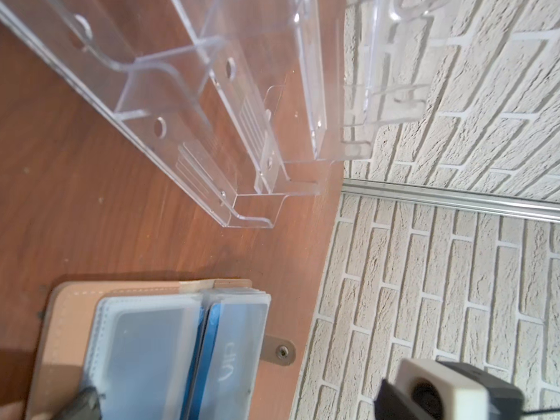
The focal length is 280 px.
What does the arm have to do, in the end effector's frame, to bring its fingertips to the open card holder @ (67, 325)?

Left by 55 millimeters, up by 24 millimeters, forward by 5 millimeters

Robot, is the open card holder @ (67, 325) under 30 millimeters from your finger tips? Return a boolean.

False

